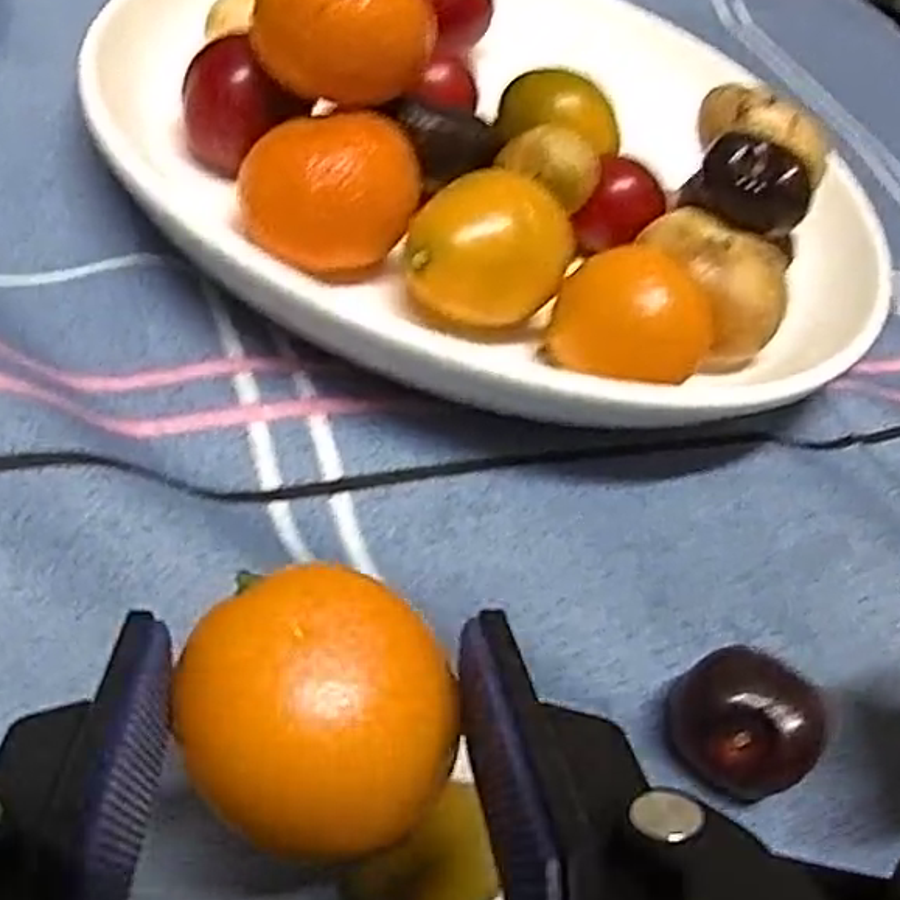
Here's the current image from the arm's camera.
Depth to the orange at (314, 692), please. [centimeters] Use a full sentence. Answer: The distance between the lens and the orange at (314, 692) is 10.7 cm.
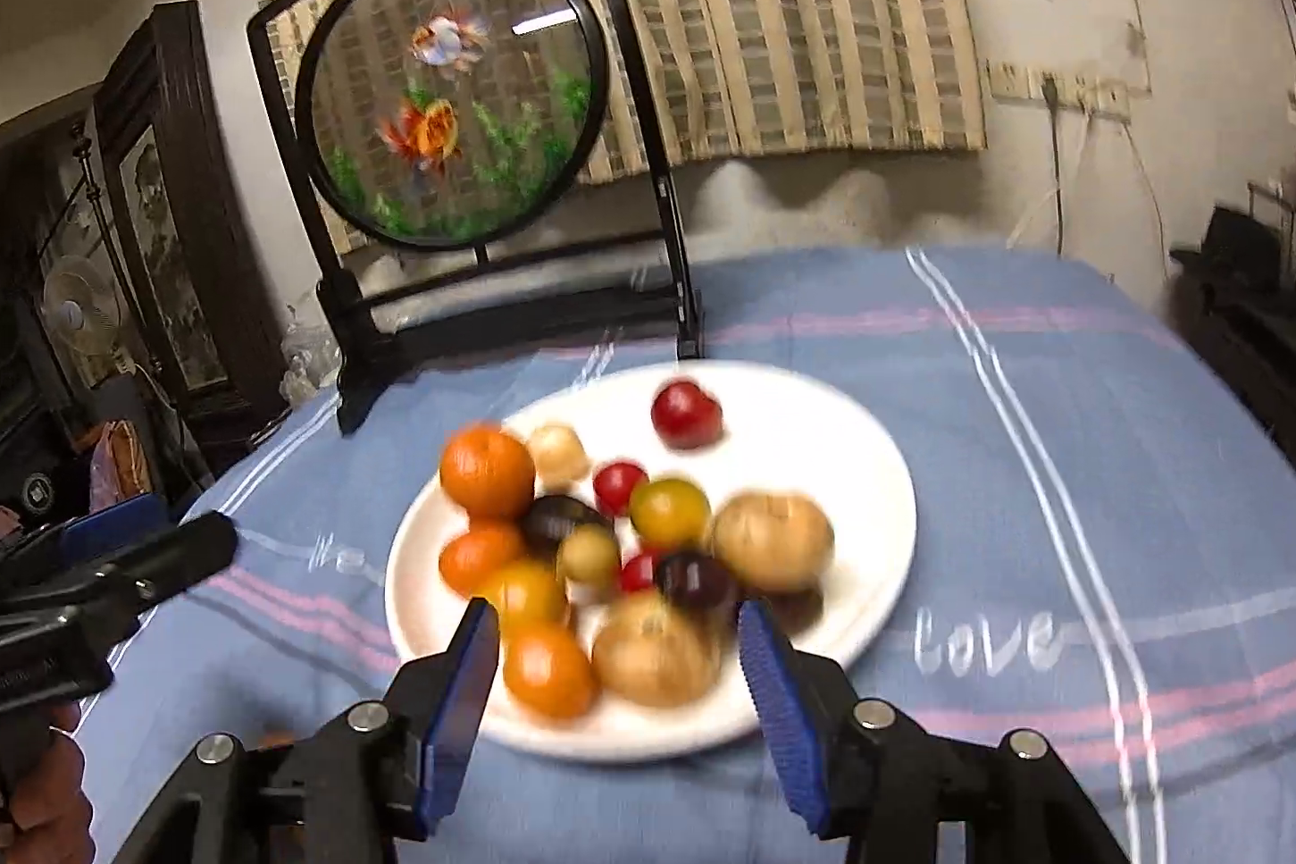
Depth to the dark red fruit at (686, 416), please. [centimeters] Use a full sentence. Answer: The distance between the lens and the dark red fruit at (686, 416) is 30.7 cm.
